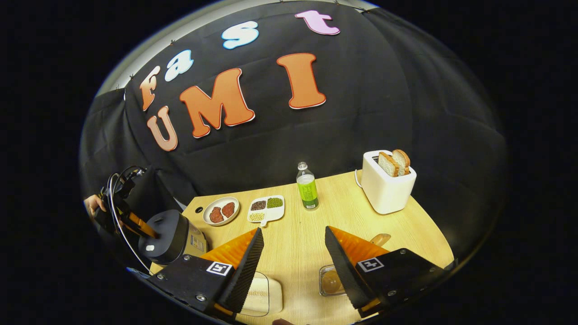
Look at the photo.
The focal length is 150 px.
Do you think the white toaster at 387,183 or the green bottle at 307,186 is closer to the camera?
The white toaster is nearer.
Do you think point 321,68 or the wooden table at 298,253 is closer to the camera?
The wooden table at 298,253 is nearer.
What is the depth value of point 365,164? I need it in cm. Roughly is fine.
Estimated at 49 centimetres.
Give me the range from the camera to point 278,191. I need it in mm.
Approximately 699 millimetres.
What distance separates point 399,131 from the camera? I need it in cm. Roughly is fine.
About 59 centimetres from the camera.
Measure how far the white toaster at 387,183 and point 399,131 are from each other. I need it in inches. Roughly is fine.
Around 19 inches, point to point.
